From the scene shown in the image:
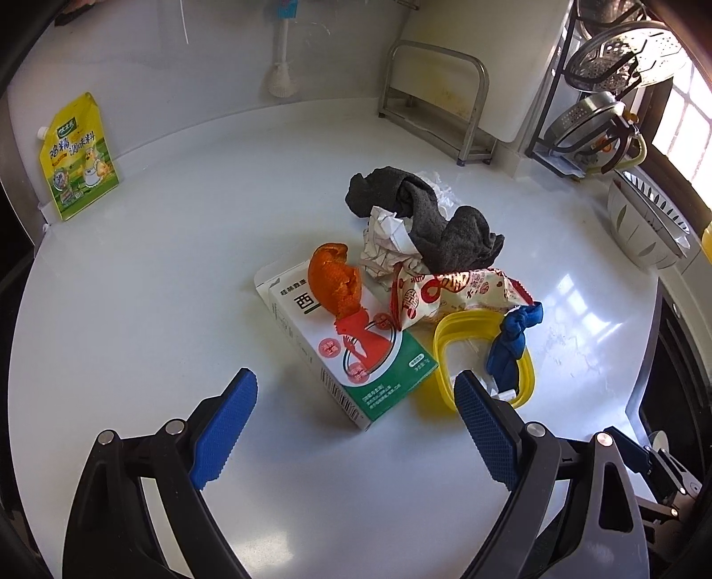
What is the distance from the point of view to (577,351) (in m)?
0.184

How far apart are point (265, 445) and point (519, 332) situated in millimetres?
168

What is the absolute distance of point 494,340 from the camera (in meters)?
0.169

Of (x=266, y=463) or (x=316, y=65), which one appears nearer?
(x=266, y=463)

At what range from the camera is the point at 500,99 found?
243 millimetres

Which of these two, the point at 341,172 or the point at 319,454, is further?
the point at 341,172

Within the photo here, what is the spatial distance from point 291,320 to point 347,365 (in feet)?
0.134

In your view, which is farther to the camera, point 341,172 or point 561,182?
point 561,182

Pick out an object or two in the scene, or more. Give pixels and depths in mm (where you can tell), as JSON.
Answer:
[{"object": "blue ribbon", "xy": [511, 343], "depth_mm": 149}, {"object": "yellow ring lid", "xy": [446, 339]}, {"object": "green-and-white carton", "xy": [351, 351], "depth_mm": 140}, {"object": "snack wrapper", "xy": [449, 289], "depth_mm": 161}, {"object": "orange peel", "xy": [331, 278], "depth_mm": 140}, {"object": "yellow pouch", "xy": [78, 156]}]

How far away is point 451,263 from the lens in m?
0.157

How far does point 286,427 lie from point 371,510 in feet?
0.222

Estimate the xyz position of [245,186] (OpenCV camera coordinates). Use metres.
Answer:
(-0.123, -0.124, 0.267)

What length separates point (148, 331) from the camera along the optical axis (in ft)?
0.521

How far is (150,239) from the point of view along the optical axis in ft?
0.695

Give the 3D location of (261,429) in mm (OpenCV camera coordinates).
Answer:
(-54, 74, 136)

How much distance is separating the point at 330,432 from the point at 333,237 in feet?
0.507

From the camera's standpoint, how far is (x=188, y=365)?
0.150m

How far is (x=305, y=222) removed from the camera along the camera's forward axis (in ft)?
0.776
